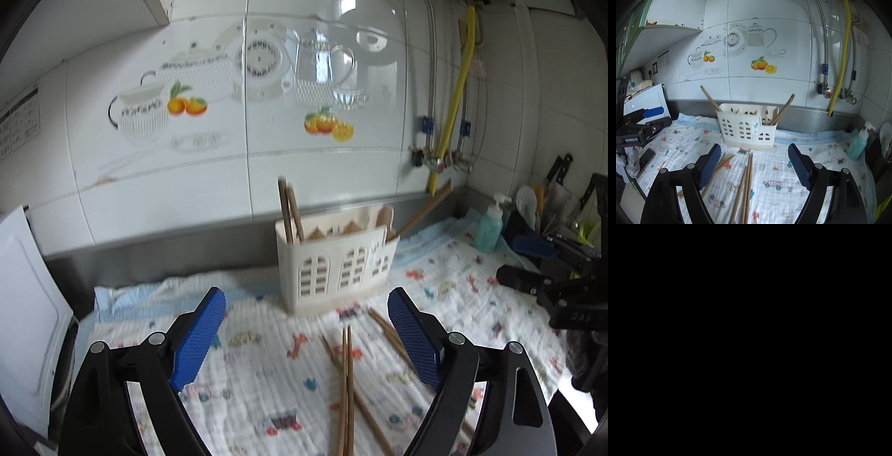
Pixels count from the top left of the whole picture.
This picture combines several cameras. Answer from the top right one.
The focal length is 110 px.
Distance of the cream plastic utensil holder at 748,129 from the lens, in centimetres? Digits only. 33
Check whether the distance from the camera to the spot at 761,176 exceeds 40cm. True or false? false
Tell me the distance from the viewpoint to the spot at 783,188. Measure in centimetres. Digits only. 23
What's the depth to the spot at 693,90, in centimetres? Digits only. 49
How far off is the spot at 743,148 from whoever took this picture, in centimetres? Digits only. 37
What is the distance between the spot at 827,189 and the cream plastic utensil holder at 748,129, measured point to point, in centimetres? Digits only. 32
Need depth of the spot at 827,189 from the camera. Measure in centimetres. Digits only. 20
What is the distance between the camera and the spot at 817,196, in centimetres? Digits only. 4
